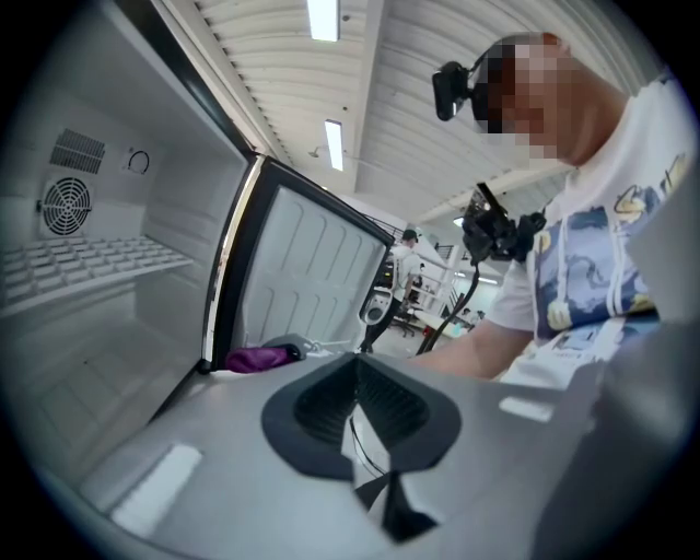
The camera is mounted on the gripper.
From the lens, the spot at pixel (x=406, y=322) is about 146.8 in away.
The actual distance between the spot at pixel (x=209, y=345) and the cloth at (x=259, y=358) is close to 5.3 in.
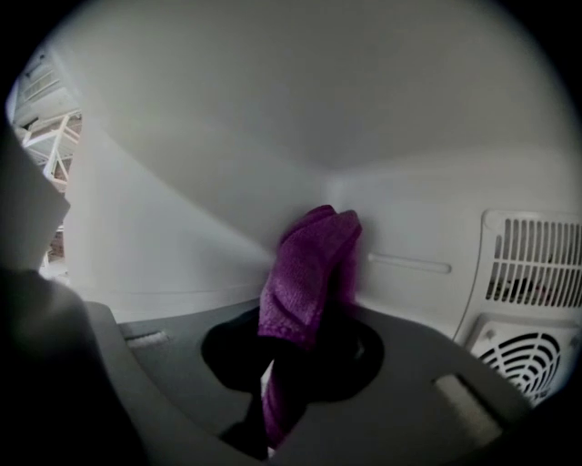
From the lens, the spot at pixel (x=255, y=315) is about 2.9 in away.
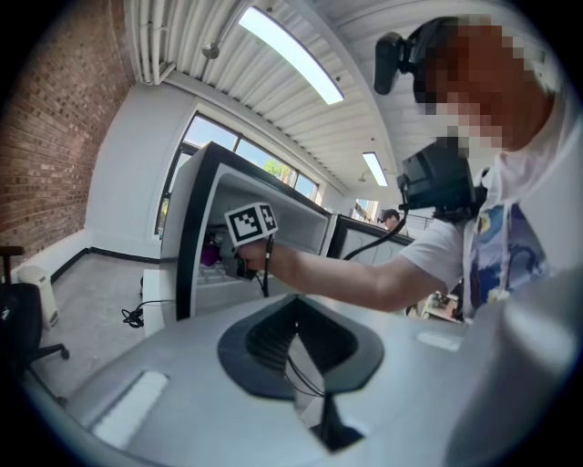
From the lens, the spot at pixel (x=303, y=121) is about 73.2 in away.
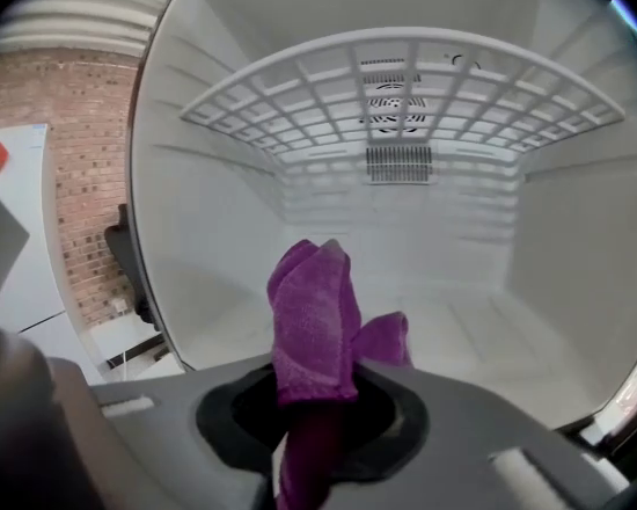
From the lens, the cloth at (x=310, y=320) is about 3.2 in away.
